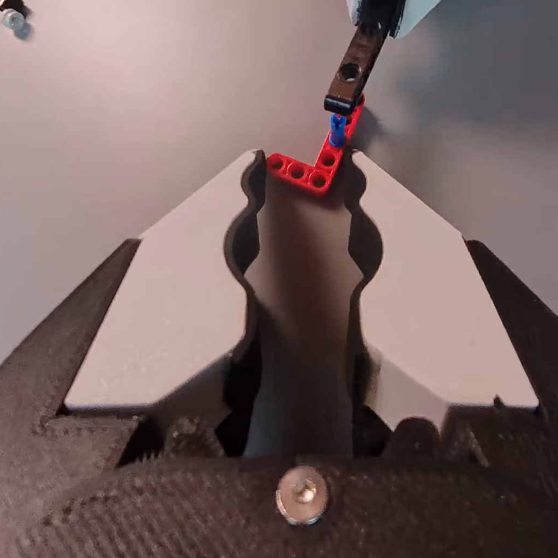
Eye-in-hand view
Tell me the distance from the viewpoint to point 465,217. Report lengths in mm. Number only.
144
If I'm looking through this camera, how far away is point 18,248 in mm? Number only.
163
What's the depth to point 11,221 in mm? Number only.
164
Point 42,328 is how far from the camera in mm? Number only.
80
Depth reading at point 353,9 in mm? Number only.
122
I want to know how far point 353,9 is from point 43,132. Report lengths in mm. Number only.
123
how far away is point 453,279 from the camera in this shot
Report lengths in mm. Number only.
85
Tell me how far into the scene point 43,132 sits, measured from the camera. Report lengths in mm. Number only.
164
